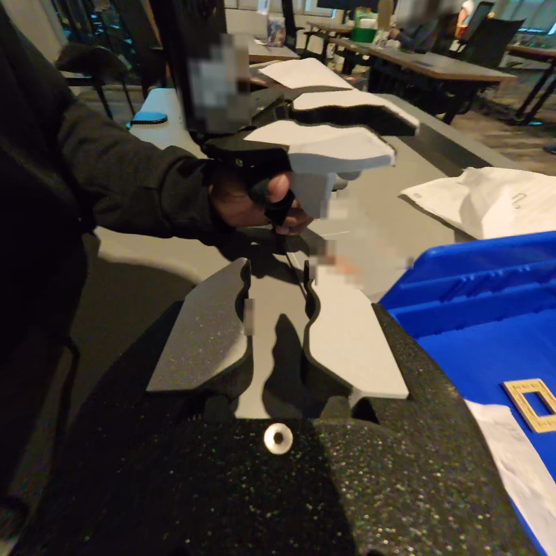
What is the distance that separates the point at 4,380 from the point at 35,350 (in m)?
0.023

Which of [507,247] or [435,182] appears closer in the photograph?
[507,247]

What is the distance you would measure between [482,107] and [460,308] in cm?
575.4

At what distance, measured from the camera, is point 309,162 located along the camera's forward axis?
133 mm

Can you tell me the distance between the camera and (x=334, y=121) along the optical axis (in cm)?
15.5

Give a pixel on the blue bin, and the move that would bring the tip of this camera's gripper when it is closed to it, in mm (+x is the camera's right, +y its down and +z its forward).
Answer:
(469, 303), offset (146, 29, 34)

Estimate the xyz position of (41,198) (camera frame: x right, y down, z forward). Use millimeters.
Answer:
(-202, -68, 199)

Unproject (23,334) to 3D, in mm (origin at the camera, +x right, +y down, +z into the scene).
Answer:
(-203, 45, 186)

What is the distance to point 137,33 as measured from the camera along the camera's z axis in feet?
5.199

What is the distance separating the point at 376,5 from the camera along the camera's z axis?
13.895 ft

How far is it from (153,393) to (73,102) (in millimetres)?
362

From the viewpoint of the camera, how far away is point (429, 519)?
1.57 inches

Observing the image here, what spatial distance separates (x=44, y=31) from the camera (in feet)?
8.135

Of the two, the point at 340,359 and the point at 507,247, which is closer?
the point at 340,359

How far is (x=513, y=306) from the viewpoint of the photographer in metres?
0.203

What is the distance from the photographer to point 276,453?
0.159ft

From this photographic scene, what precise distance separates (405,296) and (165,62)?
2348mm

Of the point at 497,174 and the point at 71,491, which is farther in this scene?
the point at 497,174

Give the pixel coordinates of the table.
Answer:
(423, 232)
